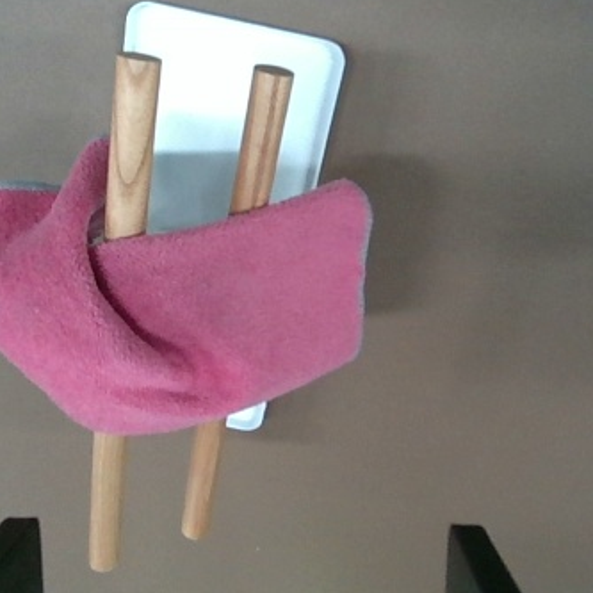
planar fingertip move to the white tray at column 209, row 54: Left: 29 millimeters, then up: 167 millimeters
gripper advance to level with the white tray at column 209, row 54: 185 millimeters
